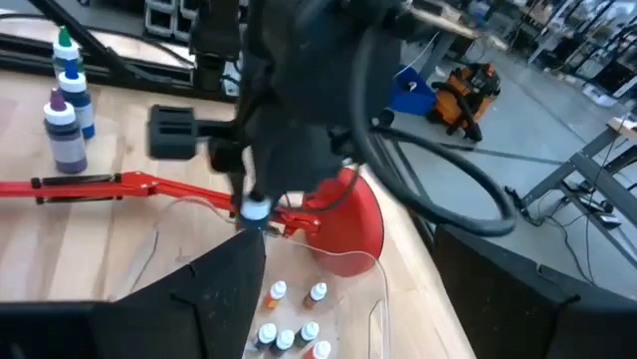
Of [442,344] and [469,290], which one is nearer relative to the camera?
[469,290]

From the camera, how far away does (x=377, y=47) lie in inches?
6.02

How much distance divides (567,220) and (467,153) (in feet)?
3.402

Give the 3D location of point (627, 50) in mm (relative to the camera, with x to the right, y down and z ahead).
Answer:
(5025, -2131, 5187)

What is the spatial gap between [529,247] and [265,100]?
8.835 ft

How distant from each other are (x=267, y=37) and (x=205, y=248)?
1.082 feet

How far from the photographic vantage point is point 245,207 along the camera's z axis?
11.73 inches

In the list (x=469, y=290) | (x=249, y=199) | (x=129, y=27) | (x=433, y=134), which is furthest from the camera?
(x=433, y=134)

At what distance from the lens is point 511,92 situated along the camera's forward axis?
186.99 inches

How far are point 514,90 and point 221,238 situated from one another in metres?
5.647

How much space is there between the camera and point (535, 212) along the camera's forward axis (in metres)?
2.672

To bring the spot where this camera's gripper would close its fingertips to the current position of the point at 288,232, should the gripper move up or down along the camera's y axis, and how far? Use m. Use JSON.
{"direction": "down", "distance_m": 0.046}

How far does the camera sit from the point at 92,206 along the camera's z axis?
0.409 meters

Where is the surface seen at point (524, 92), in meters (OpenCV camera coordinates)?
(3.263, -1.417, 5.058)

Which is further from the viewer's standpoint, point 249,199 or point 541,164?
point 541,164

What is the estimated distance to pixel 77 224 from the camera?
0.388 metres

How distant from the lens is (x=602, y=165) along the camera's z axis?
2435 millimetres

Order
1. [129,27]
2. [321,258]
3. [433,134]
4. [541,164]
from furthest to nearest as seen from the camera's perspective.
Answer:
[541,164] > [433,134] > [129,27] > [321,258]

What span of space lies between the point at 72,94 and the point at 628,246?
3378 millimetres

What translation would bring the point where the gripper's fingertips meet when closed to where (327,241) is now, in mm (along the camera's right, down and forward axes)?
(1, 63, 322)

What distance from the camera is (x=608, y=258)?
2.613 metres

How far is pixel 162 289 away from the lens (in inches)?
2.41

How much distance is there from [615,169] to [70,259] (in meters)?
3.294

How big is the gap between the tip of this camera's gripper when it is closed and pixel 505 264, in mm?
48

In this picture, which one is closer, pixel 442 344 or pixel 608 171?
pixel 442 344

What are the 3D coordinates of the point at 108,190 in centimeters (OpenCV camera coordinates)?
(-25.8, 1.2, 38.9)

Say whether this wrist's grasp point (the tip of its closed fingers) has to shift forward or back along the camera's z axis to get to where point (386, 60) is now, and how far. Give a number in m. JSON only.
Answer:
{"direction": "forward", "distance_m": 0.050}
